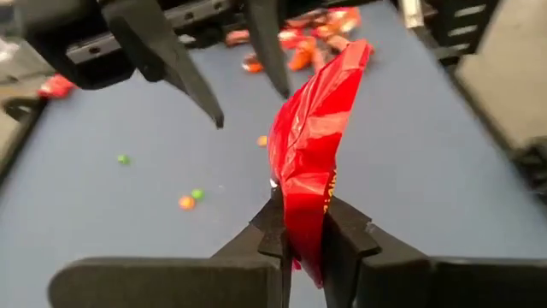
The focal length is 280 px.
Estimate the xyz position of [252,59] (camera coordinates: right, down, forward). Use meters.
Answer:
(-0.041, -0.172, 0.490)

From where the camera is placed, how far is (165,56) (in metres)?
0.15

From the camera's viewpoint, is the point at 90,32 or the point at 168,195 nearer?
the point at 90,32

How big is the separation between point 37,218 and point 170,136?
0.22 meters

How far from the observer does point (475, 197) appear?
0.29 m

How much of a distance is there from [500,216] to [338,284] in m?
0.29

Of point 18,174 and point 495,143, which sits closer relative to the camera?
point 495,143

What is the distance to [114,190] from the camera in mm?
402

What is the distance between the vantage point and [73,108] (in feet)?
1.79

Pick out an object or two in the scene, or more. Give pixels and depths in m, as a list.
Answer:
- red candy wrapper (312, 146): 0.076 m

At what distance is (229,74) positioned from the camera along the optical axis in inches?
19.69

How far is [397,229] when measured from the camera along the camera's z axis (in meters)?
0.29

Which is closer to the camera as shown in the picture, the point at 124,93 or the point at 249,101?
the point at 249,101

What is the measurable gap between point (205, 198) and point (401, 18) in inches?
17.89

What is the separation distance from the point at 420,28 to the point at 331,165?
49.9cm

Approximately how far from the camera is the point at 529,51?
1373 millimetres

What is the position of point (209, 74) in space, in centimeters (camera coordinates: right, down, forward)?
(-12.2, -15.2, 51.3)

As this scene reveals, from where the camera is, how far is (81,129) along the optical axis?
50.1 cm
